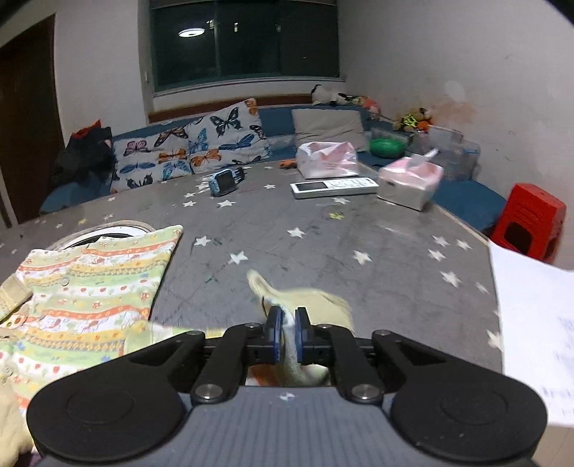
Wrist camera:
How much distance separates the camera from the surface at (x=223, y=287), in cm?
26.9 centimeters

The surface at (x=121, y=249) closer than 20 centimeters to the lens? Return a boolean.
false

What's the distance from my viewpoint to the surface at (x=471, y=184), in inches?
54.1 inches

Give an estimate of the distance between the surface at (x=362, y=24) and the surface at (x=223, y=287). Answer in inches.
116.0 inches

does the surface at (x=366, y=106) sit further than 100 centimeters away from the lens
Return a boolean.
true

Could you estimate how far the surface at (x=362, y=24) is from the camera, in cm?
191.2 centimeters

